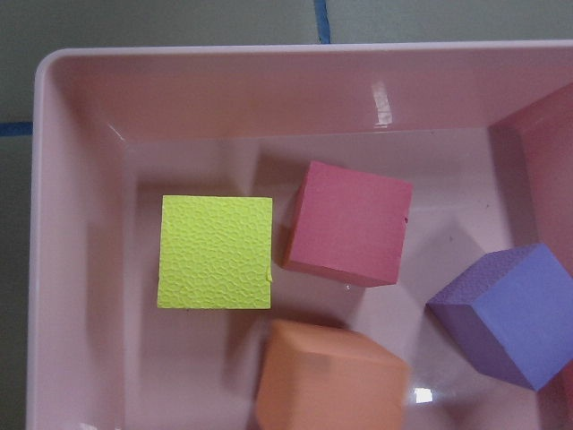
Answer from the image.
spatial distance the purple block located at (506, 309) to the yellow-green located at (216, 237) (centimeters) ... 17.0
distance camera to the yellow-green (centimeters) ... 22.9
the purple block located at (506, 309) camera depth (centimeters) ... 23.8
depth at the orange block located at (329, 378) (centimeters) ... 20.4
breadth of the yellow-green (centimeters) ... 5.9
